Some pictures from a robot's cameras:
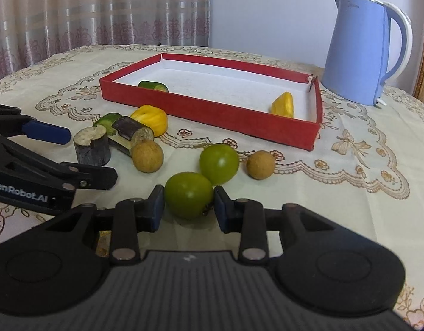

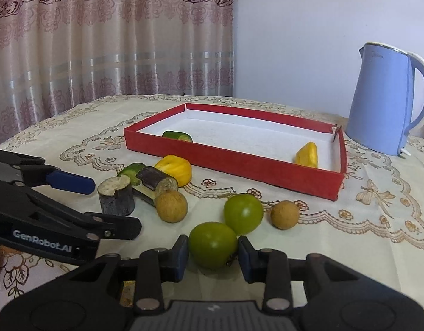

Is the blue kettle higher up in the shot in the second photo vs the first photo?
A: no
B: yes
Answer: A
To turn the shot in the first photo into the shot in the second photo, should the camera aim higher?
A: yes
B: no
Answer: A
